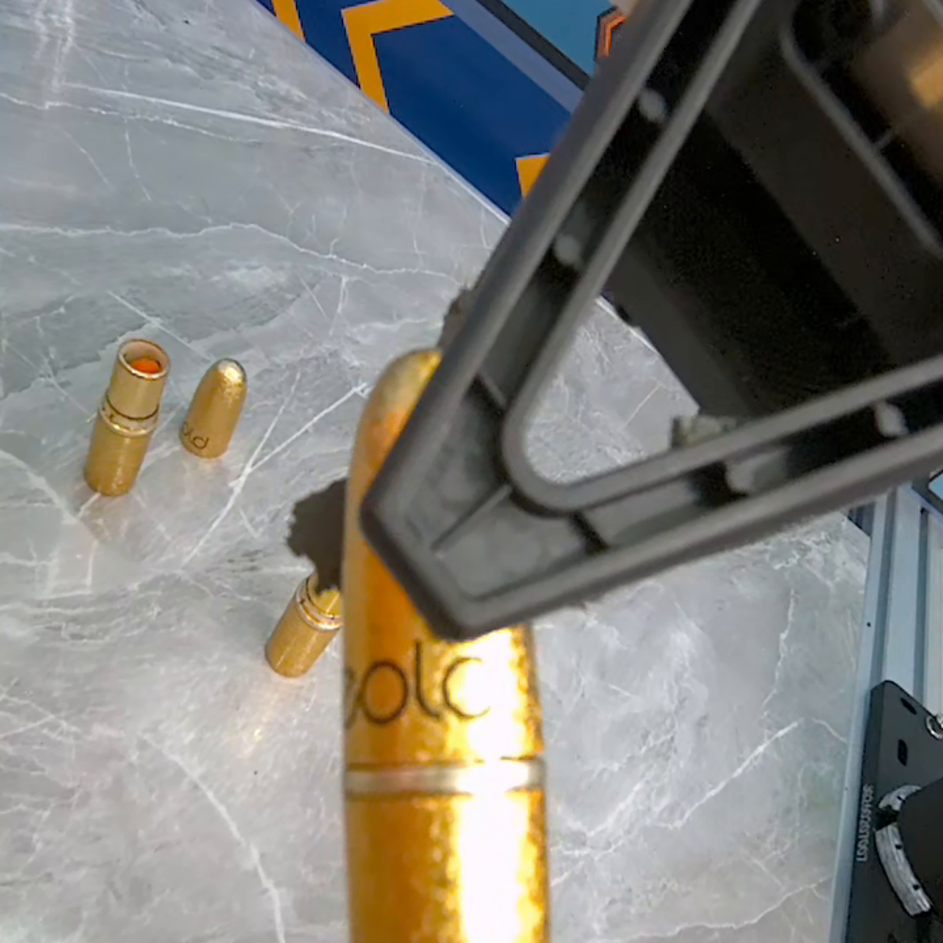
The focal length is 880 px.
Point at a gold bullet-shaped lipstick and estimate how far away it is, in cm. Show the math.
Pixel: (447, 799)
Edge pixels: (344, 798), (543, 790)
Apparent size = √((543 - 344)² + (798 - 790)²) = 199 px
Actual size ≈ 1.7 cm
Depth = focal length × actual size / apparent size = 880 × 1.7 / 199 = 7.5 cm
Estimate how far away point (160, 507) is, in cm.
32.8
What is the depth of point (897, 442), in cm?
8.6
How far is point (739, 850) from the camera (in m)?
0.370
